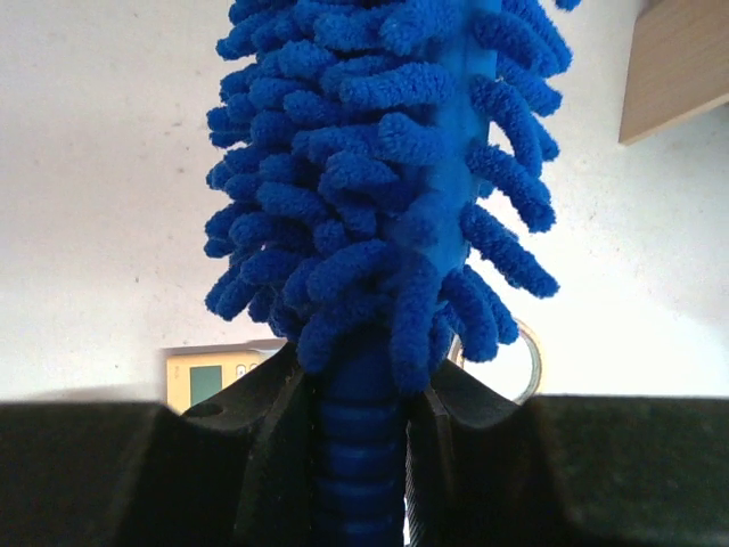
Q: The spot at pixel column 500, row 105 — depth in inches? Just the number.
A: 4
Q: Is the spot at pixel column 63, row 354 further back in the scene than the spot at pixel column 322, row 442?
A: Yes.
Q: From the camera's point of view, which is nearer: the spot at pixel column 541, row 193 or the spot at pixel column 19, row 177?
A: spot at pixel column 541, row 193
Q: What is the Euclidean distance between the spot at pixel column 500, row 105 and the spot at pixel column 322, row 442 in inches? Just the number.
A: 3
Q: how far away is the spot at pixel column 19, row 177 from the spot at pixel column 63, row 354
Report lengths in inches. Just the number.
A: 5
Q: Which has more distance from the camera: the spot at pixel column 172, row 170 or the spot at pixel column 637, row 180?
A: spot at pixel column 637, row 180
